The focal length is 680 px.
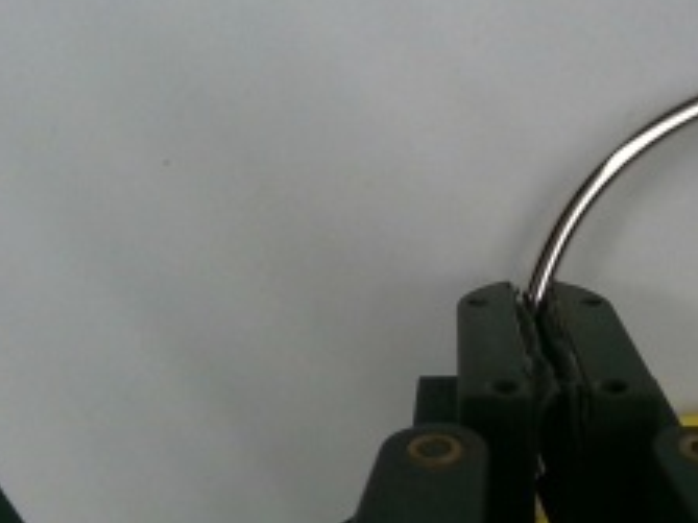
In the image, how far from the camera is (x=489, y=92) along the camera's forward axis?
0.369 feet

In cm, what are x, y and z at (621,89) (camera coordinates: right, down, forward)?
(4.4, -2.8, 10.6)

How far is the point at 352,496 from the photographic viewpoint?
118 mm

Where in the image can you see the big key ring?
(683, 120)

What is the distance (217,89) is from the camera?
0.13 meters

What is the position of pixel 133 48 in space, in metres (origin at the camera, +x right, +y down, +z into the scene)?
(-0.037, -0.038, 0.133)

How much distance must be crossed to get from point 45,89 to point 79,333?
4.5 cm

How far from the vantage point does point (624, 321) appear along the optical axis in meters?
0.10

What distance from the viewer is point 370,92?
11.9 cm

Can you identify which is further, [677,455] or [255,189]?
[255,189]

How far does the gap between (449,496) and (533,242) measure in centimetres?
5.7

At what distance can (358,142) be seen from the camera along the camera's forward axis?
0.12 metres

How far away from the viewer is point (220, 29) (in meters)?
0.13

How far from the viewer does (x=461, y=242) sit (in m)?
0.11

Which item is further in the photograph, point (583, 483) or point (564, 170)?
point (564, 170)

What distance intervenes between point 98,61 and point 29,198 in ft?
0.09

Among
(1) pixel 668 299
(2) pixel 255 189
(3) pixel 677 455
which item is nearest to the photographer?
(3) pixel 677 455

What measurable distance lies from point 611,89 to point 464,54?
2.5 centimetres
